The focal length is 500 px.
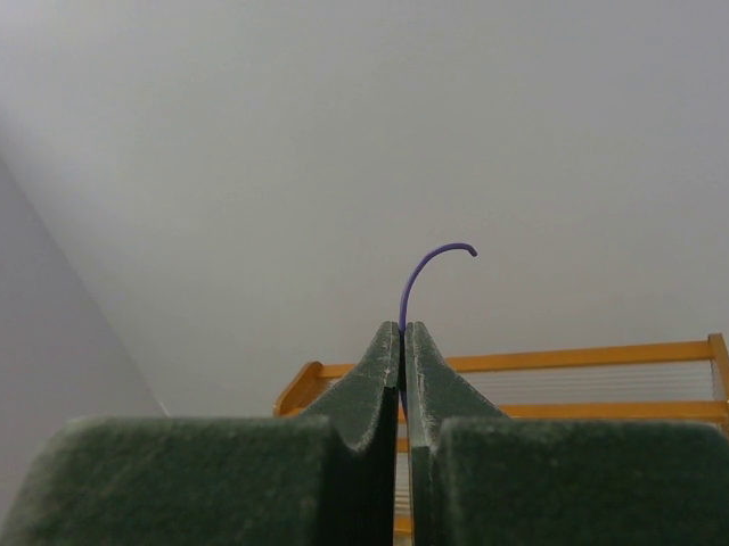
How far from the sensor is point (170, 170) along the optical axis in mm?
697

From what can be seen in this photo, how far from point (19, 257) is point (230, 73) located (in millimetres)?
490

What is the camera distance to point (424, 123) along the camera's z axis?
53.9 cm

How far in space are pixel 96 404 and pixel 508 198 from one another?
77.1 cm

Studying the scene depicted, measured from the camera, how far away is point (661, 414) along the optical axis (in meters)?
0.399

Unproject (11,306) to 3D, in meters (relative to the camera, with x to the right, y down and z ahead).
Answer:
(-0.536, 0.052, 0.799)

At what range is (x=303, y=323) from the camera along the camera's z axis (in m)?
0.745

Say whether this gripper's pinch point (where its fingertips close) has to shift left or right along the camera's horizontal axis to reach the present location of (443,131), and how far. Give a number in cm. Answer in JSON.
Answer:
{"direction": "right", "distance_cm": 7.5}

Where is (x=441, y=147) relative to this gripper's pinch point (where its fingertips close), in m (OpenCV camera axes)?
(0.074, -0.157, 0.396)

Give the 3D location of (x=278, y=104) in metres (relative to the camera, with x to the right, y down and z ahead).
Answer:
(-0.099, -0.197, 0.591)

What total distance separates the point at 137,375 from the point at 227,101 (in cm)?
58.8

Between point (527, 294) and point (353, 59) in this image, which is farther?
point (527, 294)

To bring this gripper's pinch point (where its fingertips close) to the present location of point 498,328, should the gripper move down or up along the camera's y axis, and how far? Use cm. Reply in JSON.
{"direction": "down", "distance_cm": 5.4}

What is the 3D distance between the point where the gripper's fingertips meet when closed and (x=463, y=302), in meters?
0.494

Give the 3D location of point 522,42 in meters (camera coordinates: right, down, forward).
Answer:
(0.153, -0.223, 0.467)

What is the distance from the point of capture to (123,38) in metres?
0.627

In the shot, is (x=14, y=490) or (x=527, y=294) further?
(x=14, y=490)

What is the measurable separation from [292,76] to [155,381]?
649 millimetres

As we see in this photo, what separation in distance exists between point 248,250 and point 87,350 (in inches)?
15.47

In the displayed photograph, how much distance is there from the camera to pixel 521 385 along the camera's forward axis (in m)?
0.567

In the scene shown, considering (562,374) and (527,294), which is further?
(527,294)

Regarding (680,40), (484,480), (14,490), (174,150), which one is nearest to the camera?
(484,480)

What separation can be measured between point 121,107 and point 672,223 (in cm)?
68.8

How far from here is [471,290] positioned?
0.617m

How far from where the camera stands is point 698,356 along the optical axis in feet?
1.462

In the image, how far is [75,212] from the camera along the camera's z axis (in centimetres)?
80.8

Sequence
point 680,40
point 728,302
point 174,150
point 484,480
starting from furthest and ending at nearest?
point 174,150, point 728,302, point 680,40, point 484,480
